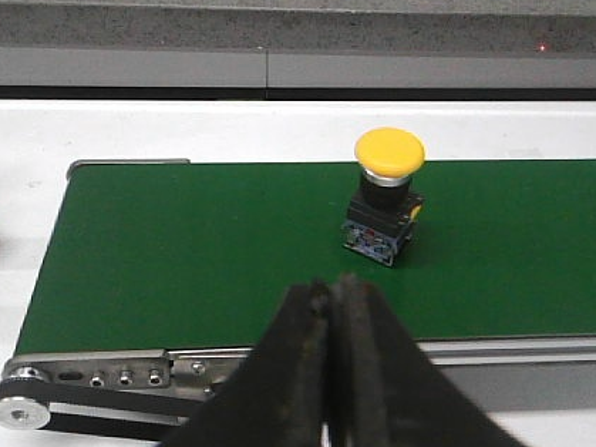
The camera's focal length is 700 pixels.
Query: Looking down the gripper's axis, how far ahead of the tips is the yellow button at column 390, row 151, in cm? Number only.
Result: 26.2
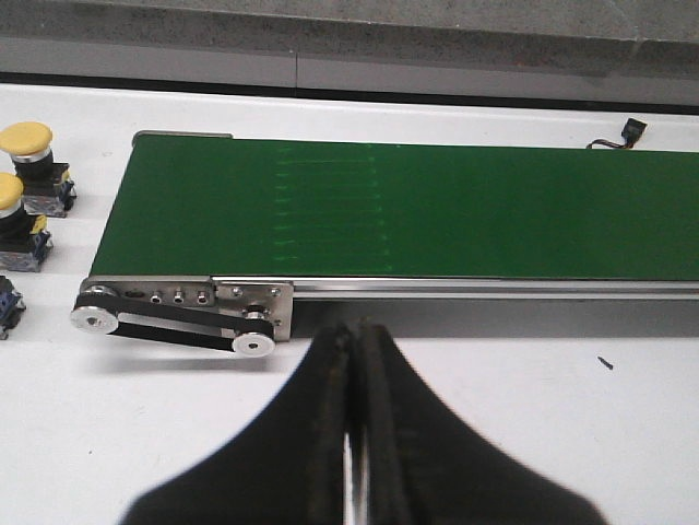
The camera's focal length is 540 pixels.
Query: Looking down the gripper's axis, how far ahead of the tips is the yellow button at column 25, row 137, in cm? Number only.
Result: 32.4
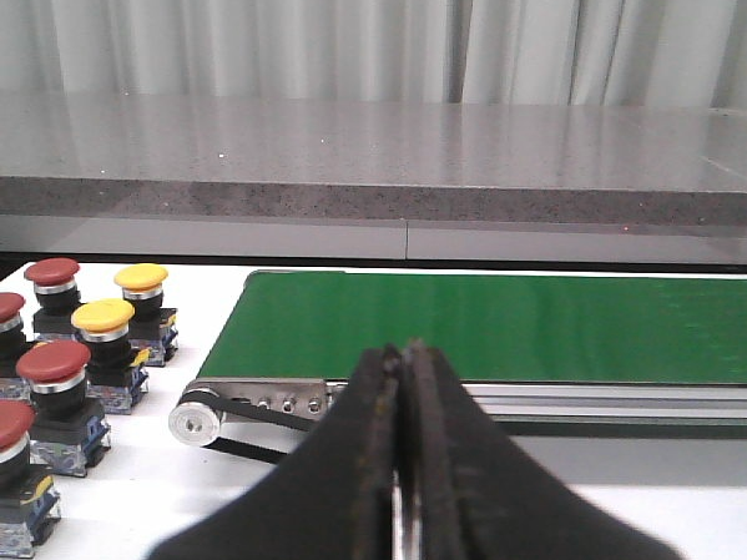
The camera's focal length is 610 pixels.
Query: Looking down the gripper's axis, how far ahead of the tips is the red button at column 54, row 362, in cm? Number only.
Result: 21.6
